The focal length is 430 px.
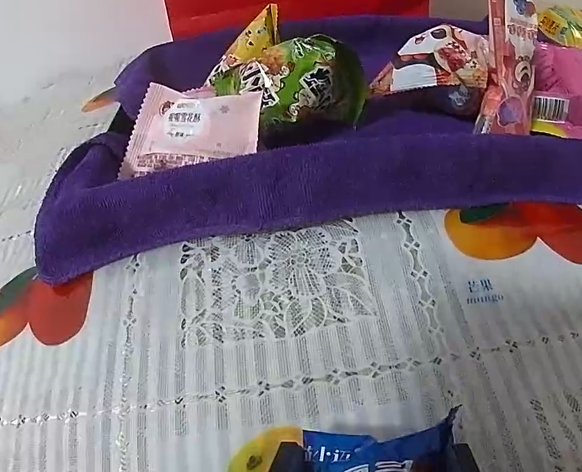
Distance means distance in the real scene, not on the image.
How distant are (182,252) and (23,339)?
0.089 meters

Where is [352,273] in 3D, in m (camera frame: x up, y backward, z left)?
(-0.015, -0.171, -0.025)

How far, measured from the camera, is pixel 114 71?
0.410m

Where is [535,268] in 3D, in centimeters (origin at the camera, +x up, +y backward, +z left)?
(-1.0, -16.4, -10.5)

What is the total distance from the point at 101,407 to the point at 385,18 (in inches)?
13.30

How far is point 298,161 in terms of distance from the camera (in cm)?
17.5

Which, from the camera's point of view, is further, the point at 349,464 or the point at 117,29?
the point at 117,29

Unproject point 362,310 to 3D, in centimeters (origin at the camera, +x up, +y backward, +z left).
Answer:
(-2.8, -15.9, -2.7)

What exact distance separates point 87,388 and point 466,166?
186 mm

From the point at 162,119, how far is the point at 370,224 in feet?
0.386

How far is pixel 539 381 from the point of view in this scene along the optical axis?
0.422 feet

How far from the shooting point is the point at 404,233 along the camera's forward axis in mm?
182

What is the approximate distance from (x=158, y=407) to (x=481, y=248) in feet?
0.481

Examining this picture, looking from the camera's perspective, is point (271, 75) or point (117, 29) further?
point (117, 29)

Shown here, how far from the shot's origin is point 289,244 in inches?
7.26

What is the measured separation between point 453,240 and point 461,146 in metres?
0.043

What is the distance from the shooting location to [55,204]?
18.2cm

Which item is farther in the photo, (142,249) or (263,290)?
(142,249)

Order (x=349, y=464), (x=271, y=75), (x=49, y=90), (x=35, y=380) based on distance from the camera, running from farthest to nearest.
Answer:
1. (x=49, y=90)
2. (x=271, y=75)
3. (x=35, y=380)
4. (x=349, y=464)

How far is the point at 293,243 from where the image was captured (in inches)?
7.26

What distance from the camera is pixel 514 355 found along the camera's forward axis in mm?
137

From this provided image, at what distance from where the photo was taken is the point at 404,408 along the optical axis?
0.129m

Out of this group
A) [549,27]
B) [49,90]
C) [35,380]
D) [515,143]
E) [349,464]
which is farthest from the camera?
[49,90]
